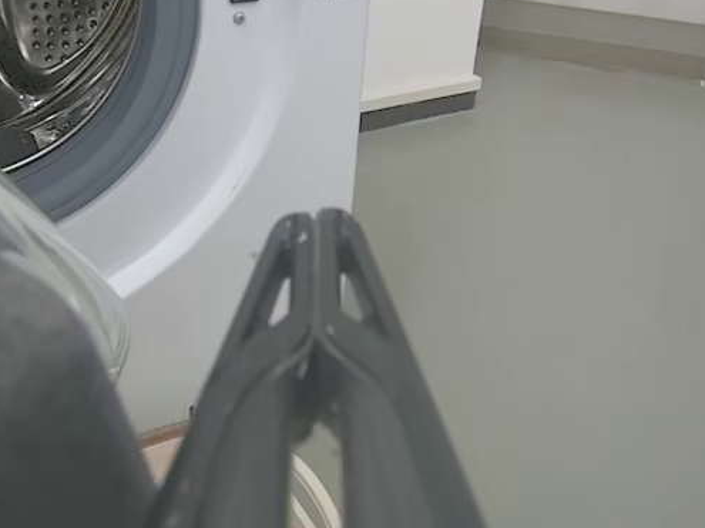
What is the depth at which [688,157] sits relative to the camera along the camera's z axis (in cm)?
133.4

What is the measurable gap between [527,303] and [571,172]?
0.397 metres

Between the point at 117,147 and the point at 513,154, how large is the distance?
3.076 ft

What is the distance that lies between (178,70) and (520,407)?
0.552m

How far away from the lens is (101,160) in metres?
0.495

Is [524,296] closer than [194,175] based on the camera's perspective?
No

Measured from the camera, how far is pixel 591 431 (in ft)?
2.627

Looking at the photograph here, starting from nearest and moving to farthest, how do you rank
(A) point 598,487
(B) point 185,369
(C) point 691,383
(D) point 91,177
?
1. (D) point 91,177
2. (B) point 185,369
3. (A) point 598,487
4. (C) point 691,383

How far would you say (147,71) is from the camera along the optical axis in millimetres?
476

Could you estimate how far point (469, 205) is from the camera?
1.152 m

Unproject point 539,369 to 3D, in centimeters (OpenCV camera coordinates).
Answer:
(22.4, 12.6, 87.3)

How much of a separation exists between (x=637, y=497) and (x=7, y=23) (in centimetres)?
84.9

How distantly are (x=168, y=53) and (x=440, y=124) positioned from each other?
0.963 meters

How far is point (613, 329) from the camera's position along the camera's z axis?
936 mm

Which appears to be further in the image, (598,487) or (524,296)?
(524,296)

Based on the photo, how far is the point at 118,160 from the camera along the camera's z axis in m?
0.501

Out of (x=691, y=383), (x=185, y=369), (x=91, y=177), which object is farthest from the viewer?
(x=691, y=383)

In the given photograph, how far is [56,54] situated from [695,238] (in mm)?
975

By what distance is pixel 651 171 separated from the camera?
4.225 feet

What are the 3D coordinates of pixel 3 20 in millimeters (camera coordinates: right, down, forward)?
(-396, -275, 751)

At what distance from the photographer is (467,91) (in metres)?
1.417

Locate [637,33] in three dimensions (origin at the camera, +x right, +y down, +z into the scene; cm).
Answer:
(73.1, -59.3, 176.1)

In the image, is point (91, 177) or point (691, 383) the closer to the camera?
point (91, 177)
